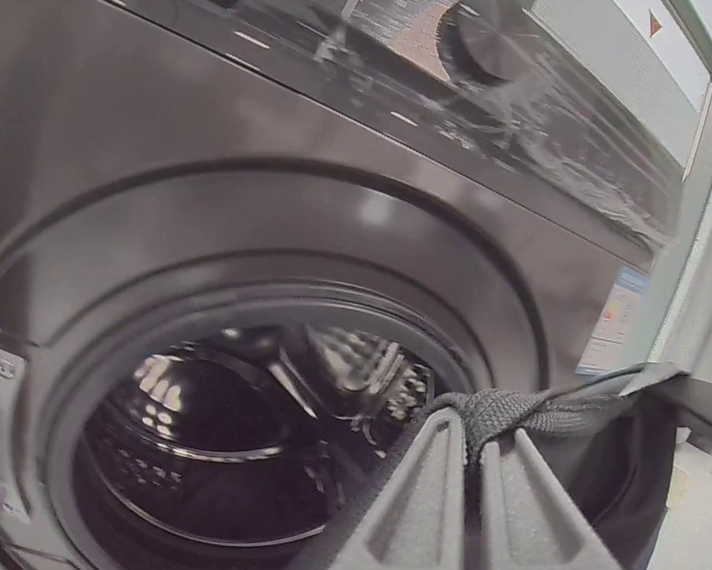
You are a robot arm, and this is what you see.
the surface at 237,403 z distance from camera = 22.8 inches.
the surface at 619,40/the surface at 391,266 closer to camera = The surface at 391,266.
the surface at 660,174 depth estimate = 11.1 inches.
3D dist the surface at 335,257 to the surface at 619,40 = 60.9 inches.
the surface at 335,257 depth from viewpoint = 9.1 inches.
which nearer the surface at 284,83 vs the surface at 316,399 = The surface at 284,83.
